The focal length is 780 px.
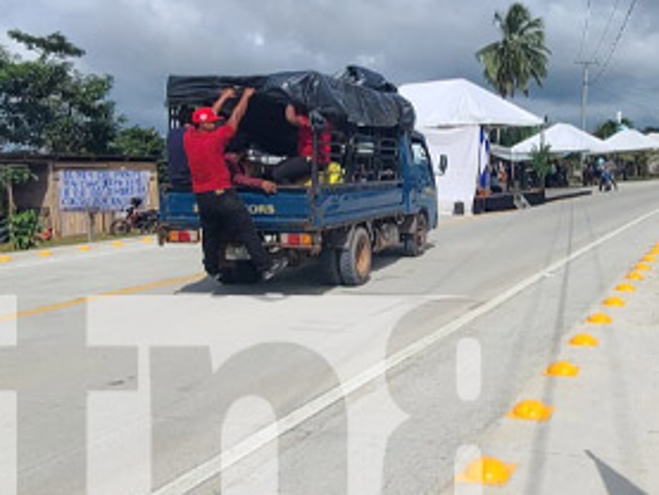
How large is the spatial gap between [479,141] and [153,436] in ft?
78.0

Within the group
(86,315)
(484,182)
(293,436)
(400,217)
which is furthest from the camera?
(484,182)

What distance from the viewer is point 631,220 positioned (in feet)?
68.8

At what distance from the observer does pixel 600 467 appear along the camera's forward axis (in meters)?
4.15

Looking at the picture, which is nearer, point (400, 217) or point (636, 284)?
point (636, 284)

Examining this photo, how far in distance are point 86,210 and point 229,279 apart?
11.6 metres

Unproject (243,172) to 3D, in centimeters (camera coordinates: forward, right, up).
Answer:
(1054, -108, 102)

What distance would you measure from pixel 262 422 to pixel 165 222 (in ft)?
20.3

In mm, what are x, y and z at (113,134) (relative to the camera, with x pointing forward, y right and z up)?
(32977, -8533, 4691)

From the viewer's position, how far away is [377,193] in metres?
11.8

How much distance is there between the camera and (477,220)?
23.7 meters

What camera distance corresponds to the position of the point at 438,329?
7.82 meters

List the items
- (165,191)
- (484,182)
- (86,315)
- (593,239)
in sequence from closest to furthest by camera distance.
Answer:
(86,315) → (165,191) → (593,239) → (484,182)

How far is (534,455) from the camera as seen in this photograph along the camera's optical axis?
14.4 ft

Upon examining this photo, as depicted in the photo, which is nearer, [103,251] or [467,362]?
[467,362]

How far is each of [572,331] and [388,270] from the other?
5.41 m

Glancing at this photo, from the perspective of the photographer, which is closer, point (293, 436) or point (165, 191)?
point (293, 436)

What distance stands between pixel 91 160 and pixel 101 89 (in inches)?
441

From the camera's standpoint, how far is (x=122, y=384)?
634cm

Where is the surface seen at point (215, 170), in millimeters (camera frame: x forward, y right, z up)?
(9208, -1260, 916)

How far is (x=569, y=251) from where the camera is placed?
14.2 m

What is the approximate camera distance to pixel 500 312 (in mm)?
8584

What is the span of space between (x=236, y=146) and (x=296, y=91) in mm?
2067
